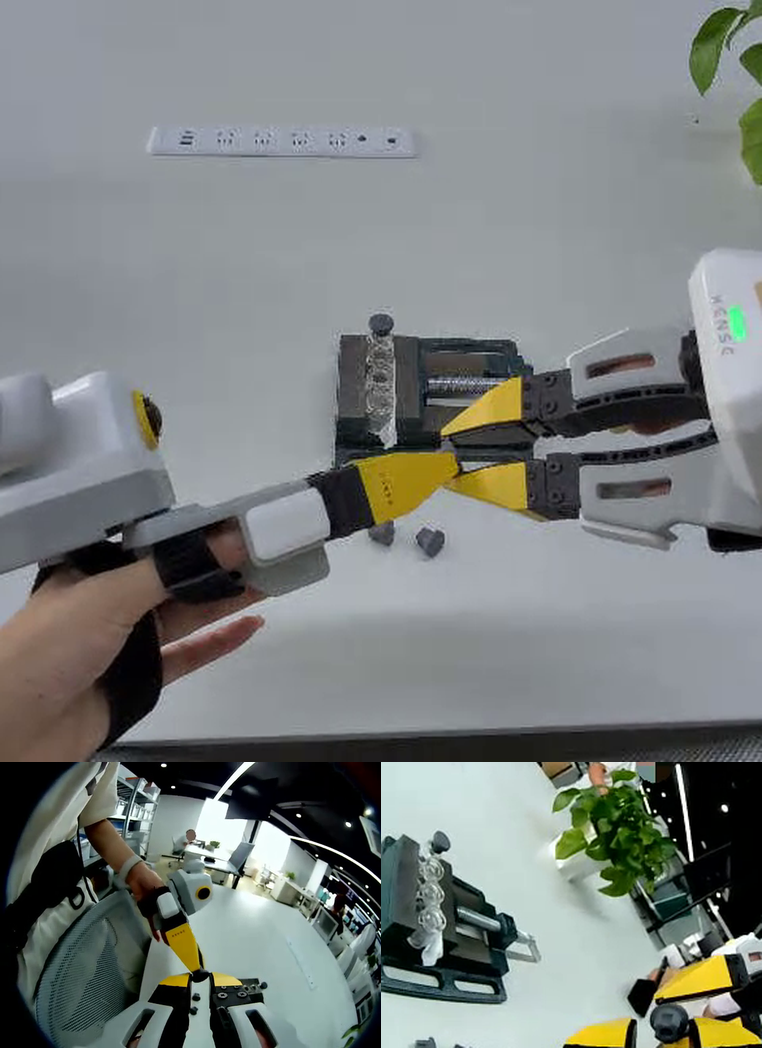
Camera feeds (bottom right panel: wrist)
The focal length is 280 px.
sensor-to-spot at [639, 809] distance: 64.2 centimeters.
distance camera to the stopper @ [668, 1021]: 11.0 centimeters.
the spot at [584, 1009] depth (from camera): 43.2 centimeters.
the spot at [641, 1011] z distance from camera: 63.1 centimeters.
